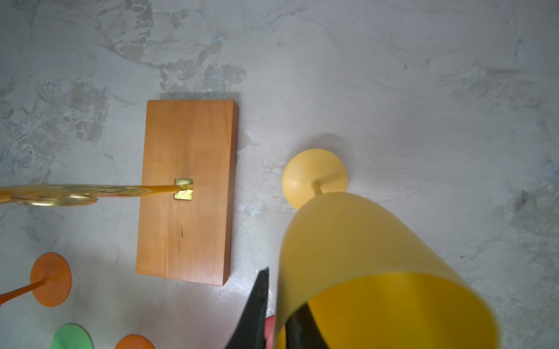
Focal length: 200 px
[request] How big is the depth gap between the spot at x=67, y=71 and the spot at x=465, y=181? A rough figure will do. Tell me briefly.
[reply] The range offset of the spot at x=67, y=71 beyond the spot at x=465, y=181 is 91 mm.
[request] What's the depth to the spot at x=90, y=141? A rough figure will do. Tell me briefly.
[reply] The z-distance from the camera to the spot at x=90, y=141 is 298 mm.
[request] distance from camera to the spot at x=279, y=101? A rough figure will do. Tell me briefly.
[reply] Seen from the camera, the spot at x=279, y=101 lies at a depth of 254 mm.
